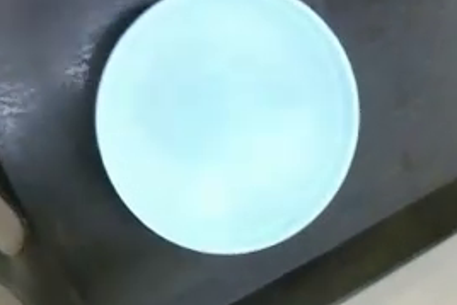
I'm wondering whether the bowl @ column 225, row 116 is less wide than 6.8 centimetres. True or false? false
depth from camera for the bowl @ column 225, row 116 24.9 centimetres
